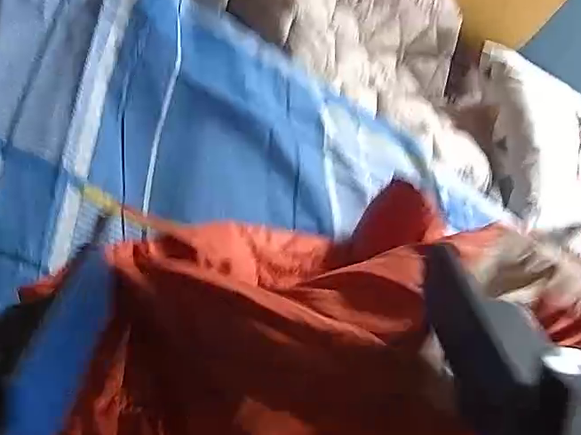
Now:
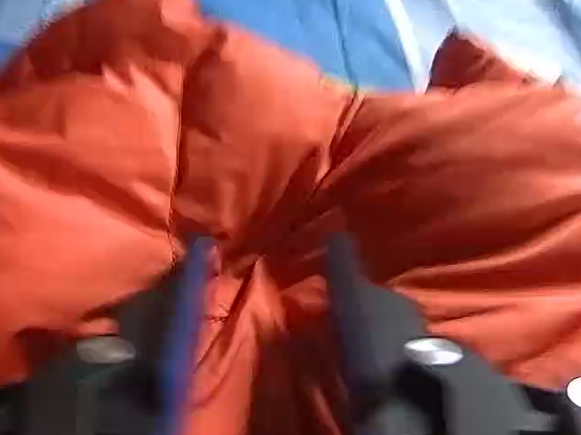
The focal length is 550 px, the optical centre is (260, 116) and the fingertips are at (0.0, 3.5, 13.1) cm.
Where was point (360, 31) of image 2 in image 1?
[306, 212]
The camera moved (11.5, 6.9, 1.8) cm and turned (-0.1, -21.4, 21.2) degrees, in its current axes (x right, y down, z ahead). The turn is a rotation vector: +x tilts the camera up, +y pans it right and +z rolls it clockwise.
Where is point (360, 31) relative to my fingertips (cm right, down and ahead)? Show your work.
Match in image 1: (306, 212)
Lens distortion: small
Corrected for the turn = (306, 212) rotated by (0.1, 21.4, -21.2) degrees = (563, 156)
Disparity in x = 563 - 360 = 203 px
Pixels from centre = 563 - 260 = 303 px
Depth = (focal length · move right - pixels from centre · move ahead) / disparity = (550 · 11.5 - 303 · 1.8) / 203 = (6325 - 545.4) / 203 = 5779.6 / 203 = 28.5 cm
Right of the camera ≈ 5.3 cm
Down from the camera ≈ -4.5 cm
From the fingertips = (right, down, depth) - fingertips = (5.3, -4.5, 28.5) - (0.0, 3.5, 13.1) = (5.3, -8.0, 15.4) cm
Between the fingers? no
